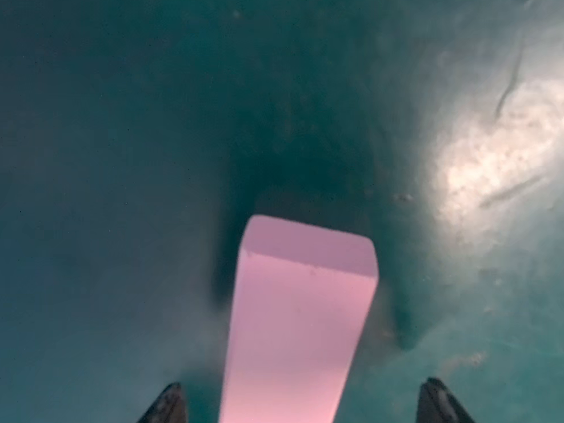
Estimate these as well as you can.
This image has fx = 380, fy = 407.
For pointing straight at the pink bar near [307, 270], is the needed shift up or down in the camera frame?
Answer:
Up
